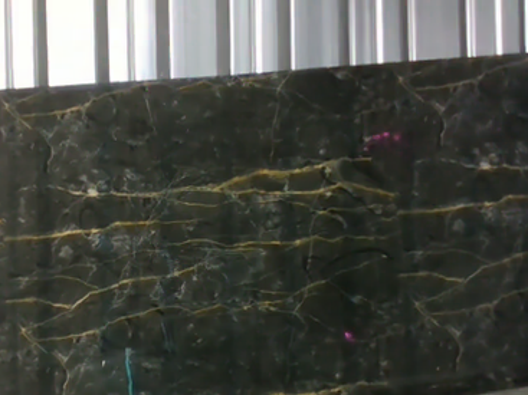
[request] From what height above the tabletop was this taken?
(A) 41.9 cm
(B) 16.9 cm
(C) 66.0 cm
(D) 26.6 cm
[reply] A
